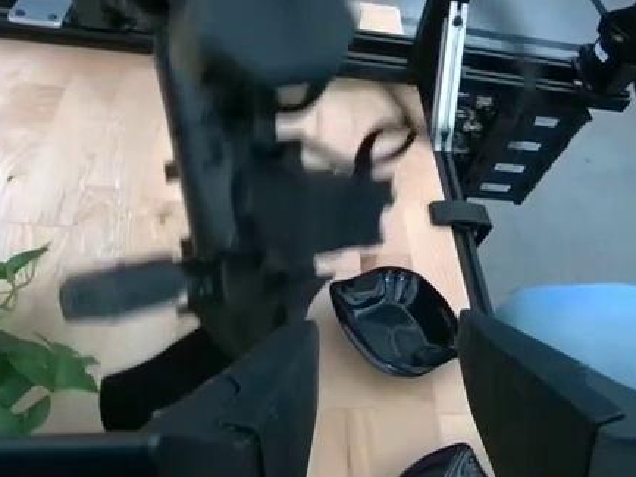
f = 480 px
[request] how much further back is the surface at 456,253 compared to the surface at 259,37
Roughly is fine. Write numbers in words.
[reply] Ten inches
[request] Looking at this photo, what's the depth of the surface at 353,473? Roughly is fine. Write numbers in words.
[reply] Twelve inches
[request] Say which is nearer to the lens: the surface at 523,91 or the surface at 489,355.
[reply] The surface at 489,355
